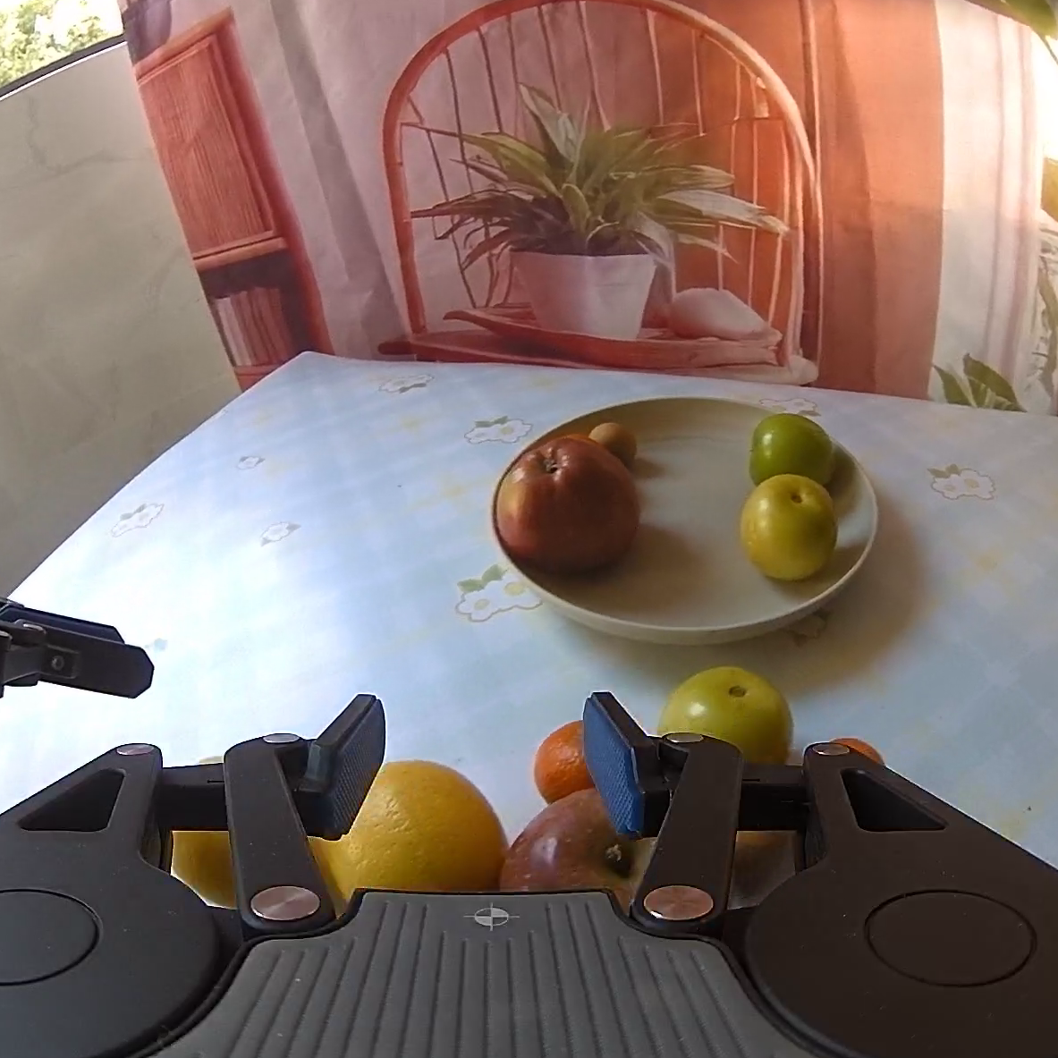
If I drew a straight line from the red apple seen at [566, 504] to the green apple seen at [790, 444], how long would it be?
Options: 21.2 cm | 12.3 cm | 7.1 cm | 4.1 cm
12.3 cm
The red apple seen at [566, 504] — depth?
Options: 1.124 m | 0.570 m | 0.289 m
0.289 m
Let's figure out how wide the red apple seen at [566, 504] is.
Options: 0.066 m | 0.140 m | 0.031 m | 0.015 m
0.066 m
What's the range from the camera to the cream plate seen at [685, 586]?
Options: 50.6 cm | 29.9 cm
29.9 cm
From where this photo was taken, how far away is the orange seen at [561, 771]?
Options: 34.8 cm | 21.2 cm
21.2 cm
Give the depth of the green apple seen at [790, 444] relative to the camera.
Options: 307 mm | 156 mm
307 mm
